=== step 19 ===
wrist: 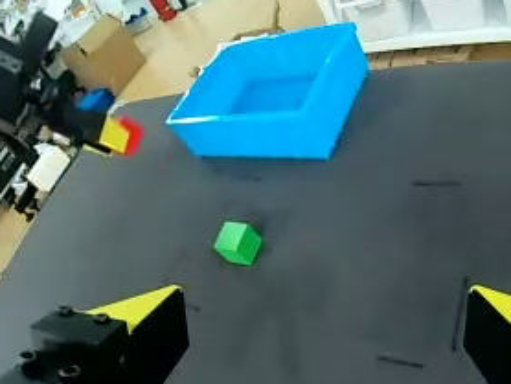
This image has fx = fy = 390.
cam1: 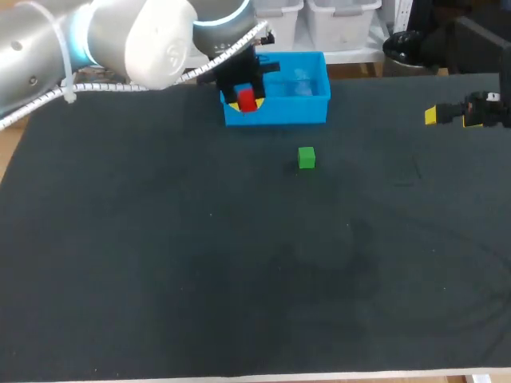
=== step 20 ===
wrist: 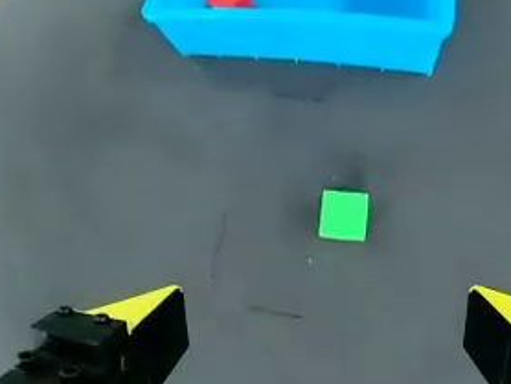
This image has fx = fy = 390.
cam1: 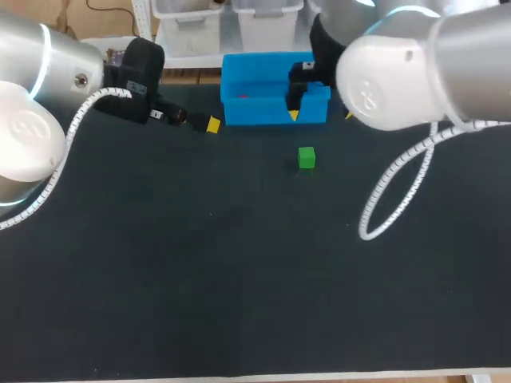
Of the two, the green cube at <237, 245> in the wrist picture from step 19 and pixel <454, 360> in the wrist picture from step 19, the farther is the green cube at <237, 245> in the wrist picture from step 19.
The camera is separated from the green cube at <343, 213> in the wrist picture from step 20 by 24 cm.
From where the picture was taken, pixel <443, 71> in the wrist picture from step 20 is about 26 cm away.
